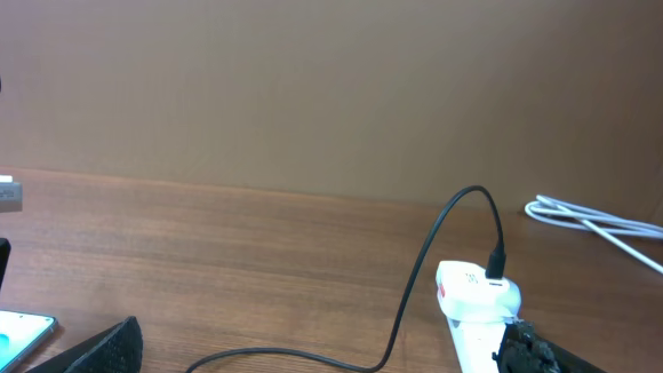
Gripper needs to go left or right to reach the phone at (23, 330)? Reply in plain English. Going by the photo, left.
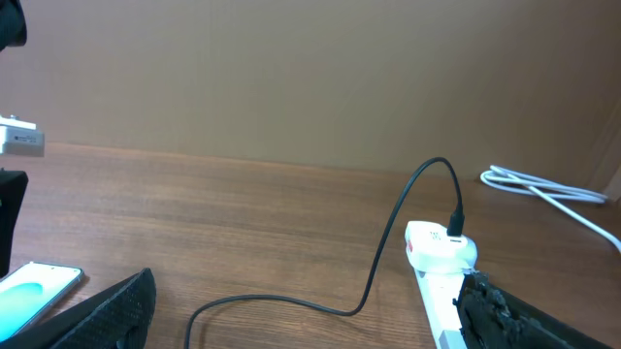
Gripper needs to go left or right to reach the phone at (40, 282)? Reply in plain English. Going by the photo, left.
